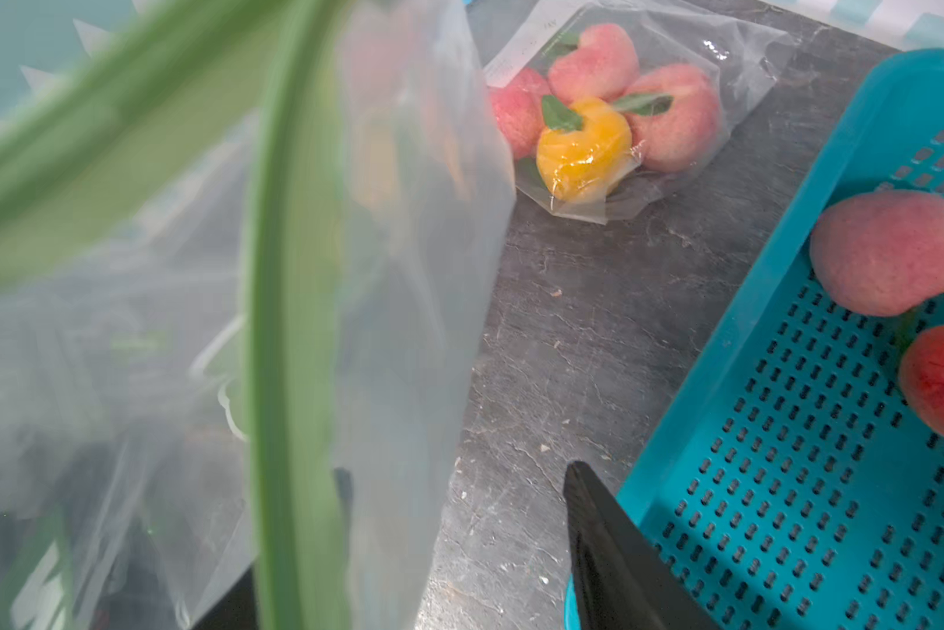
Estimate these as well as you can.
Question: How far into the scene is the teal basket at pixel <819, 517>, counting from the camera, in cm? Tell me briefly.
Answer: Maybe 23.9 cm.

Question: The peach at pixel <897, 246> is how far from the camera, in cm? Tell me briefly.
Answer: About 22.7 cm.

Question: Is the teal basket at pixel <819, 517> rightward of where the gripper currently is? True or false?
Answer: true

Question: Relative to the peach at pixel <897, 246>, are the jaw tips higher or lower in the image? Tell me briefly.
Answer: The jaw tips are lower in the image.

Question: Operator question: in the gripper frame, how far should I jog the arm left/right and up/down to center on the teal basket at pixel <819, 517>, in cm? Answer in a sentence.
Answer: It's 22.2 cm right and 14.2 cm down in the gripper's frame.

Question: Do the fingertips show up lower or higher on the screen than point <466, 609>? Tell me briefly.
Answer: In the photo, the fingertips appear higher than point <466, 609>.

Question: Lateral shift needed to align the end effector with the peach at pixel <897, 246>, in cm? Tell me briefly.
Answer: Around 25.5 cm right.

